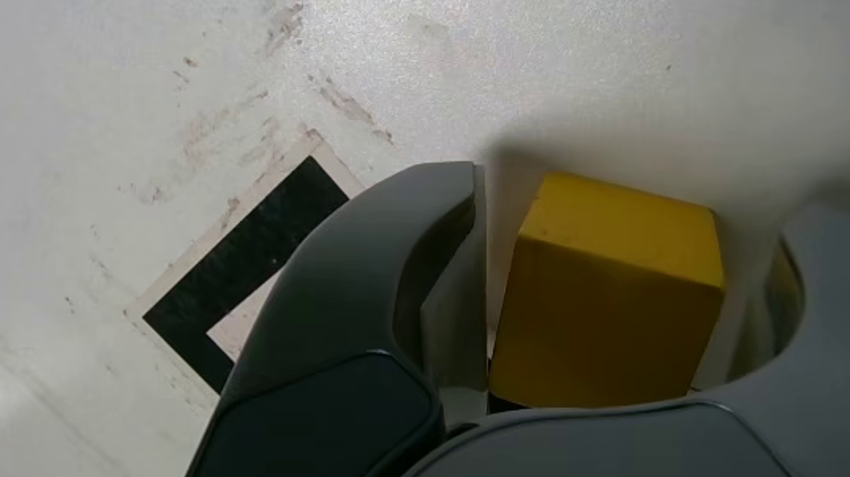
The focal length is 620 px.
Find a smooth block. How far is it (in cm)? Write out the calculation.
Position in the image: (609, 304)
Opposite edges: (507, 280), (713, 330)
Apparent size = √((713 - 507)² + (330 - 280)²) = 212 px
Real size ≈ 3.8 cm
Depth = focal length · real size / apparent size = 620 · 3.8 / 212 = 11.1 cm
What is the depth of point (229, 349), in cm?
20.7
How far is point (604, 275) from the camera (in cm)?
11.3
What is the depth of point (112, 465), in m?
0.256
